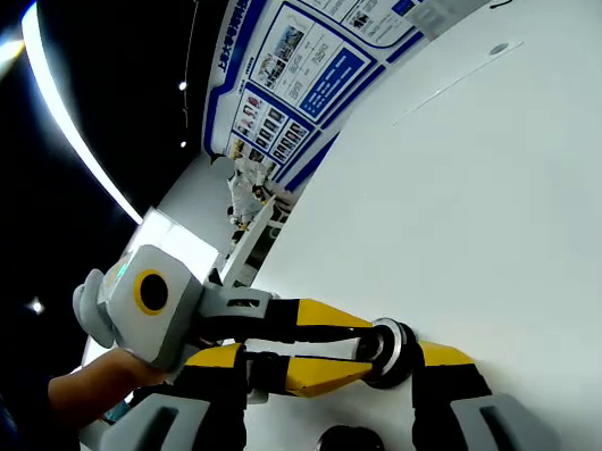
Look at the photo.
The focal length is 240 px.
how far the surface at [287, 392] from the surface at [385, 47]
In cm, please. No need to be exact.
229 cm
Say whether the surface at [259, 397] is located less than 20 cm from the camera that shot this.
Yes
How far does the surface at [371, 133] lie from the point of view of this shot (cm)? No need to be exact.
50 cm
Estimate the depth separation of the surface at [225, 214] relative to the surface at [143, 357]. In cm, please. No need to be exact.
426 cm
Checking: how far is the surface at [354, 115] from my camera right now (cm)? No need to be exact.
90 cm
